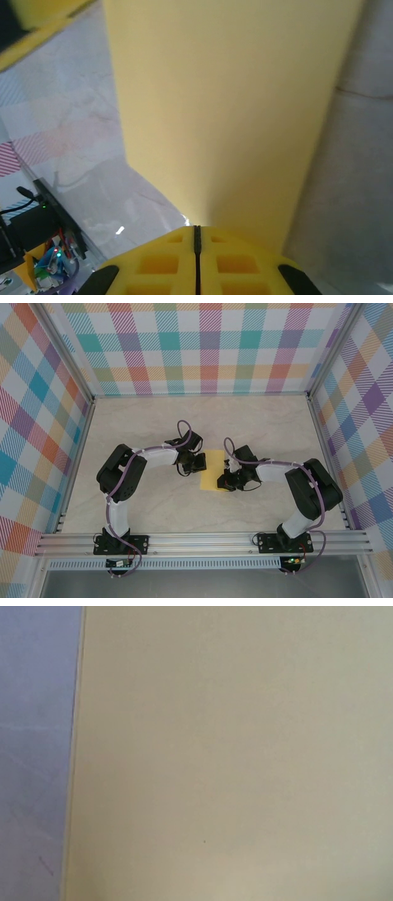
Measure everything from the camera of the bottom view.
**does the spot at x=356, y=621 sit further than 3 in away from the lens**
Yes

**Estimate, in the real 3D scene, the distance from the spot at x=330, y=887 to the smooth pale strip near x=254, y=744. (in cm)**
Roughly 5.0 cm in a straight line.

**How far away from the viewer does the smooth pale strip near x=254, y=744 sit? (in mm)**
The camera is 100 mm from the smooth pale strip near x=254, y=744.

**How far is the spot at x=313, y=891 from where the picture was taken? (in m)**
Its depth is about 0.125 m.

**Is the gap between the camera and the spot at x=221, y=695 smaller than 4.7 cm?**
No

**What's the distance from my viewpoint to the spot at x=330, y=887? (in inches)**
Maybe 5.1 in.

